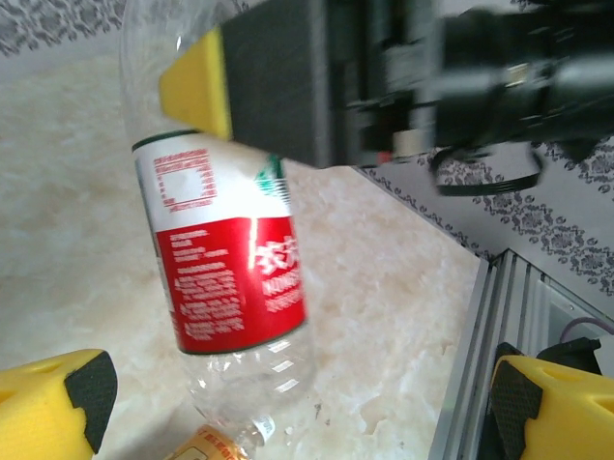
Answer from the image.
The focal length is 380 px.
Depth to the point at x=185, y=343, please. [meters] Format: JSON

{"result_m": 0.162}

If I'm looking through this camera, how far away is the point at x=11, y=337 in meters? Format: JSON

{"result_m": 0.329}

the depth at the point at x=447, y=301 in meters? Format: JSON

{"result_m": 0.559}

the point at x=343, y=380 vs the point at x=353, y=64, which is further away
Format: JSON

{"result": "point at x=343, y=380"}

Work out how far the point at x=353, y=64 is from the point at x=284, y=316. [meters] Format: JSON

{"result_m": 0.104}

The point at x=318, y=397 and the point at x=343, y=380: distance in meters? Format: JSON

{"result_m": 0.038}

